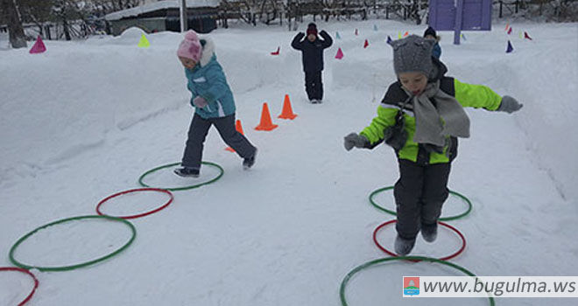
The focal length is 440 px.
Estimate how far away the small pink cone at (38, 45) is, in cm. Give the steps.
Edge pixels: (38, 35), (38, 53)
Real span ≈ 28.6 cm
Apparent span = 53 - 35 = 18 px
Depth = focal length × real span / apparent span = 440 × 28.6 / 18 = 699.1 cm
